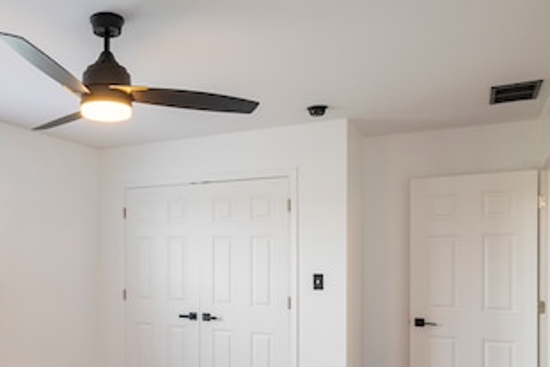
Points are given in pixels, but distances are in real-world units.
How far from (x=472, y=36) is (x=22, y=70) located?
2.27 m

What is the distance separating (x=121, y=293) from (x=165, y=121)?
174cm

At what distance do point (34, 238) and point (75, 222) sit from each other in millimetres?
526

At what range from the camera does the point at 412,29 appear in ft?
8.67

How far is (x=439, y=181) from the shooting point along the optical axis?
4428mm

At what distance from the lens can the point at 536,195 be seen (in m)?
4.22

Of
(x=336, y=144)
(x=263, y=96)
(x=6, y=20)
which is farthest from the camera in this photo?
(x=336, y=144)

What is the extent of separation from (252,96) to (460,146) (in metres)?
1.88

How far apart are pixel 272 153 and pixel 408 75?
135cm

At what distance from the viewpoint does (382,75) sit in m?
3.23

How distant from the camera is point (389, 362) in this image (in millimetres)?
4430

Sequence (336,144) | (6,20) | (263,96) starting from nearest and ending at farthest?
(6,20) → (263,96) → (336,144)

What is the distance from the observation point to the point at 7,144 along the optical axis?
383 cm

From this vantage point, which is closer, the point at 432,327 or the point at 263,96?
the point at 263,96

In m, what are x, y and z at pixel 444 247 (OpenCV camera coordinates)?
(1.28, 0.53, 4.36)

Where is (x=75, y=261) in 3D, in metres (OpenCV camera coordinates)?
(-1.80, 0.70, 4.46)

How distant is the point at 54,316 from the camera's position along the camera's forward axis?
4140 mm

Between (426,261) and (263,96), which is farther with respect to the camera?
(426,261)

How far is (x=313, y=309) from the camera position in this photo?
13.3 ft

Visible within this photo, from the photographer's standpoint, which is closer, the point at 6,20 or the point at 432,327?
the point at 6,20

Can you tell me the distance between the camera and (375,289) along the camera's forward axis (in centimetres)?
455

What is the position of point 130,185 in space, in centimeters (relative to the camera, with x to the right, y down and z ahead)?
(-134, 2, 473)

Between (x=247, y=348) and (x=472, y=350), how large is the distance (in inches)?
67.2
